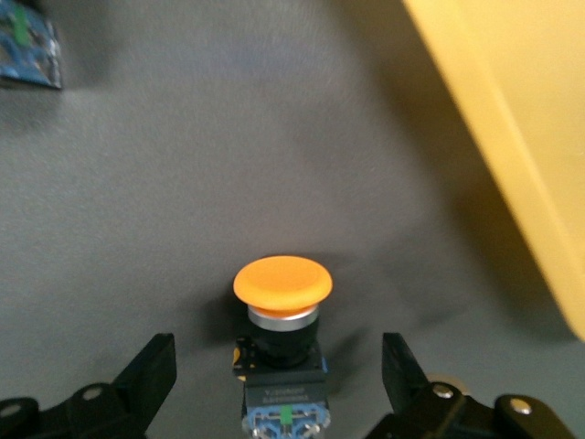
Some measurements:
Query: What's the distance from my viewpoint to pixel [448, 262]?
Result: 0.169 m.
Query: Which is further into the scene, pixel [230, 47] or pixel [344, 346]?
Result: Pixel [344, 346].
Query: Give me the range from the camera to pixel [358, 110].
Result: 0.148 m.
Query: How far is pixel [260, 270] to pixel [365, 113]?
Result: 0.079 m.
